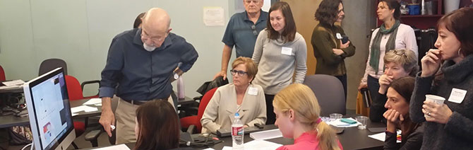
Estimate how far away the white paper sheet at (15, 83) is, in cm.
482.0
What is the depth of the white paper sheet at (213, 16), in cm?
592.6
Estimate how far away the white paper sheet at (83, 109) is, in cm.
390.2
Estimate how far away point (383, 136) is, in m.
2.71
